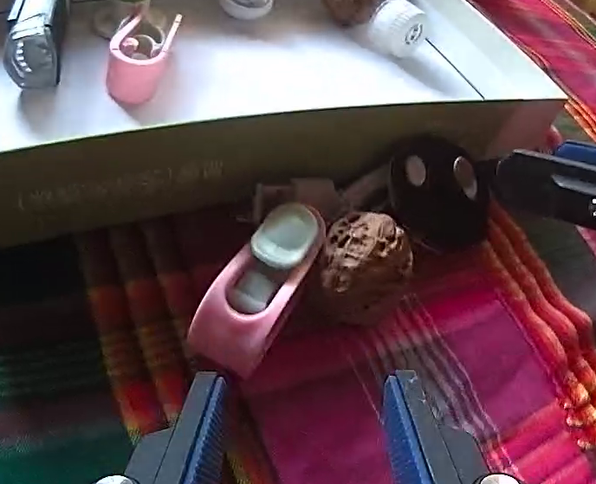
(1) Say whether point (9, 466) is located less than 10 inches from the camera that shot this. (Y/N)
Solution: Y
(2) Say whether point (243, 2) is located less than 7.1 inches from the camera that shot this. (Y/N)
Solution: N
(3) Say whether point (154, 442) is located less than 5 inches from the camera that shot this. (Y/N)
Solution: Y
